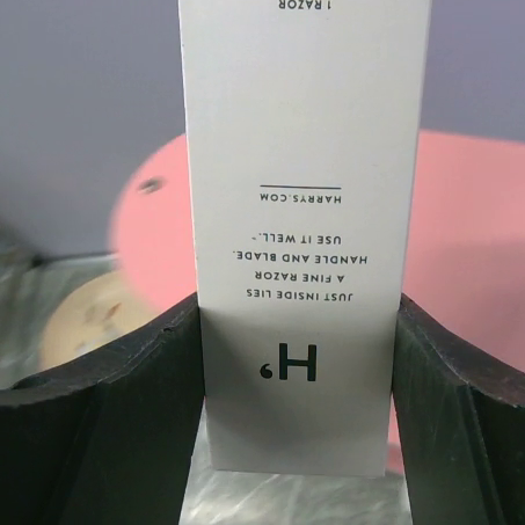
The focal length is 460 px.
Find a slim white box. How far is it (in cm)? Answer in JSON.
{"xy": [304, 60], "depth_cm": 10.7}
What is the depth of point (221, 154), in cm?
11.4
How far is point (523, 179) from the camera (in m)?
0.29
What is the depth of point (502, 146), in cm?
30.7
